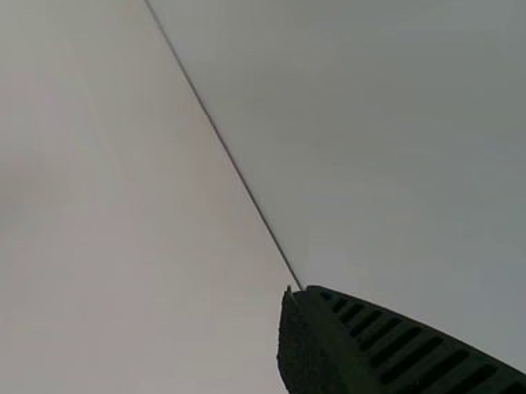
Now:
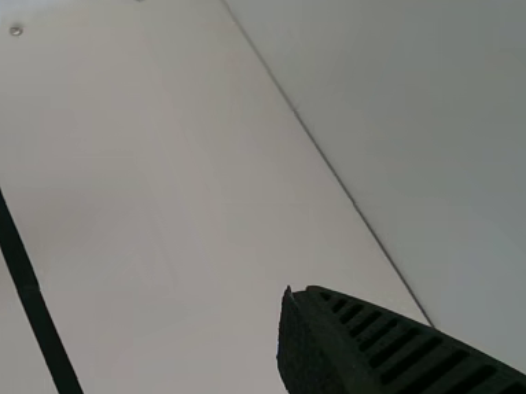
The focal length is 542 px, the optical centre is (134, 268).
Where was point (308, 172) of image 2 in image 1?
[202, 144]
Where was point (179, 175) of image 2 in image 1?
[64, 137]
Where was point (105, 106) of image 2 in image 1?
out of view
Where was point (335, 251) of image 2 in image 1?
[225, 228]
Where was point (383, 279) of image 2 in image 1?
[271, 259]
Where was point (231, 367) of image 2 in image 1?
[110, 347]
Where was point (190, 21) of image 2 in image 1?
out of view
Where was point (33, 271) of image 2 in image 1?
out of view
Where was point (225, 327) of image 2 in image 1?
[106, 304]
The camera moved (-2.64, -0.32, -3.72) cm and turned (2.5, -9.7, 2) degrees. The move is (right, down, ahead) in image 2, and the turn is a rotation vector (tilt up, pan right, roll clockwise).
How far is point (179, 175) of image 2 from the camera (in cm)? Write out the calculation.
In image 1: (64, 137)
Lens distortion: small
Without the rotation = (64, 137) rotated by (-2.5, 9.7, -2) degrees = (152, 164)
Parallax in x = 152 - 179 = -27 px
Pixels from centre = 152 - 134 = 18 px
Depth = (focal length · move right - pixels from centre · move ahead) / parallax = (542 · (-2.64) - 18 · (-3.72)) / (-27) = (-1430.88 - (-66.96)) / (-27) = -1363.92 / (-27) = 50.5 cm
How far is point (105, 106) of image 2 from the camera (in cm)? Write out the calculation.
In image 1: out of view, so can't triangulate
Depth by eye ≈ 53.3 cm
